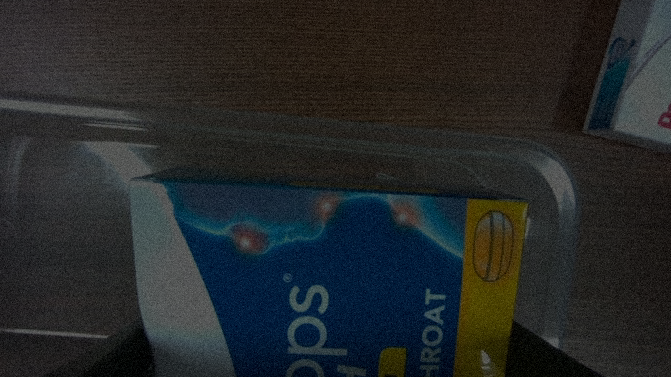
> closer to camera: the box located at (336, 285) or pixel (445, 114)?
the box located at (336, 285)
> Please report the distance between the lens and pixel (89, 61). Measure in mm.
179 millimetres
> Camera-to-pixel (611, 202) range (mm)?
193 millimetres
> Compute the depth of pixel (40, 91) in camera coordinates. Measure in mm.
180 millimetres
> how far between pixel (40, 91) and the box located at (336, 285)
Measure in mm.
206 millimetres
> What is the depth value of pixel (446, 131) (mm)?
187 millimetres
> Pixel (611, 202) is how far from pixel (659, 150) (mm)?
36 millimetres
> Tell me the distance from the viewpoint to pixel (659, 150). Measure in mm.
187 millimetres
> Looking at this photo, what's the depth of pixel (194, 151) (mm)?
185 millimetres
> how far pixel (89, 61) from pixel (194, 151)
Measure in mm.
72 millimetres
